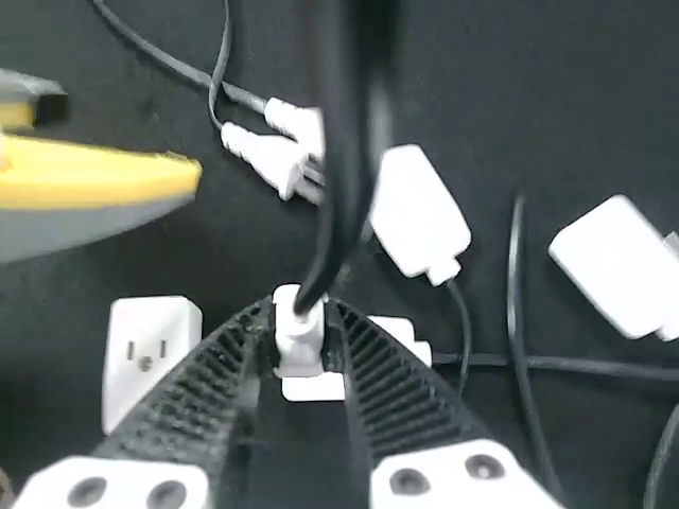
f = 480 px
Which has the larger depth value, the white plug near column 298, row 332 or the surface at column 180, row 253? surface at column 180, row 253
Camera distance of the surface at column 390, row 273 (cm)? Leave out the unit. 20.5
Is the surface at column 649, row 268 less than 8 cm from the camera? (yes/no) No.
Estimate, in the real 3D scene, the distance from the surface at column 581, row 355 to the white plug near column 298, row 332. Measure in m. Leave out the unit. 0.134
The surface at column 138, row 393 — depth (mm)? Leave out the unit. 173
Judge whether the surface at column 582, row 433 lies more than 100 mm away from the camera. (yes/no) Yes.
